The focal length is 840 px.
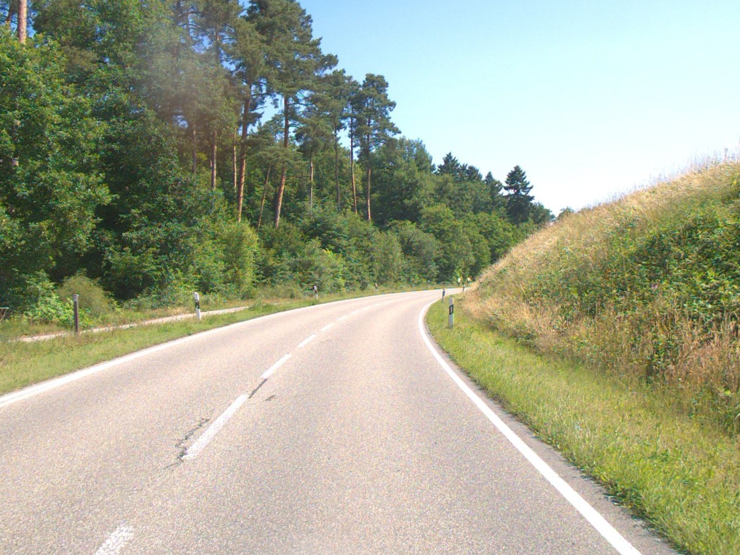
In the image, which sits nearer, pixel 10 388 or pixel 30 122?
pixel 10 388

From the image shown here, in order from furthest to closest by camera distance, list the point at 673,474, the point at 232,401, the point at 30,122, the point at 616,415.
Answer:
the point at 30,122 > the point at 232,401 > the point at 616,415 > the point at 673,474

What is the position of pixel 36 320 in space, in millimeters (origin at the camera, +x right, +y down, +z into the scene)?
(-12109, 1474, 30124)

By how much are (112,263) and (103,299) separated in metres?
2.78

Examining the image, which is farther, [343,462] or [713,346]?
[713,346]

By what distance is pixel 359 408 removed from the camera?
10.0m

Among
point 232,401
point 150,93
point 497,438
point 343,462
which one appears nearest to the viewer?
point 343,462

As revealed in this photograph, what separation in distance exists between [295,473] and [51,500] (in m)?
1.92

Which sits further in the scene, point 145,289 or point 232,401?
point 145,289

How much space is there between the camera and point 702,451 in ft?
24.4

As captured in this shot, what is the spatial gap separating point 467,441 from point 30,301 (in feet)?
89.6

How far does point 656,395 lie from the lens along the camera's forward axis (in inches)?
415

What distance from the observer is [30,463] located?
6.68 metres

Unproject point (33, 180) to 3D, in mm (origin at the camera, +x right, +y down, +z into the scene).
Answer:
(-11378, -3130, 28010)

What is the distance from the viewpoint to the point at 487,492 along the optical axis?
6100 mm

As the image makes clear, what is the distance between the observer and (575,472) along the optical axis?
689 cm

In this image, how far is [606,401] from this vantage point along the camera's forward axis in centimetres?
1012

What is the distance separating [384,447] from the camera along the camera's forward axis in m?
7.54

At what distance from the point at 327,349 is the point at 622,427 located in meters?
10.2

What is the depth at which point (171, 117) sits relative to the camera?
4525 cm

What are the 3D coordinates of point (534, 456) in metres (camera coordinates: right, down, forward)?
(1.44, 1.49, 7.40)

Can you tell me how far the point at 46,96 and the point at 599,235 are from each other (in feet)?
60.5

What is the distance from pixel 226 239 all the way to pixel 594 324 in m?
47.5
